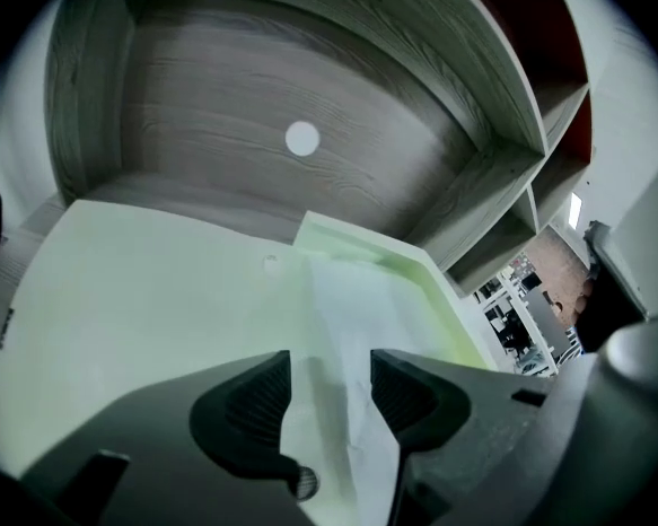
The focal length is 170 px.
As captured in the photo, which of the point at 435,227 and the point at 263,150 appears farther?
the point at 435,227

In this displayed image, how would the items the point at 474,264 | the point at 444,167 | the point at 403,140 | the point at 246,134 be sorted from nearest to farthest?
the point at 246,134 < the point at 403,140 < the point at 444,167 < the point at 474,264

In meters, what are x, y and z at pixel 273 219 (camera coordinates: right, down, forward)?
(-0.105, -0.083, 0.312)

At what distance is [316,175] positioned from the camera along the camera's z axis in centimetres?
26.6

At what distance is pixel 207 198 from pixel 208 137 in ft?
0.34

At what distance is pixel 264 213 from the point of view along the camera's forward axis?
300mm

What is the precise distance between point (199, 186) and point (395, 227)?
1.301ft

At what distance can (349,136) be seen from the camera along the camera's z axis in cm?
22.5

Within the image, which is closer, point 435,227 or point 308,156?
point 308,156

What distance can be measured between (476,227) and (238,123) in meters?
0.41

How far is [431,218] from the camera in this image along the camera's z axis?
0.34 m

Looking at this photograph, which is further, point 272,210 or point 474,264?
point 474,264

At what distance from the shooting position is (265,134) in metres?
0.21

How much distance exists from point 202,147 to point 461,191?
45.7cm

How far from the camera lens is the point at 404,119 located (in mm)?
208

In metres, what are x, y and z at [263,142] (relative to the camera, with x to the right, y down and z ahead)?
(-0.096, -0.178, 0.215)

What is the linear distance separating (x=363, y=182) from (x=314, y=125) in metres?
0.12

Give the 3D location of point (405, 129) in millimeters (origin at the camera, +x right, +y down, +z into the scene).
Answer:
(121, -216, 220)

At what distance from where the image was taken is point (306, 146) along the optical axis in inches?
9.05

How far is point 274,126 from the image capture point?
201mm

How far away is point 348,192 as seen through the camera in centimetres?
29.7

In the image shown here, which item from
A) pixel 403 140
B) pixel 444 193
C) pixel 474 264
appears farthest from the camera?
pixel 474 264

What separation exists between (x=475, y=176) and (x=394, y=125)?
0.19m
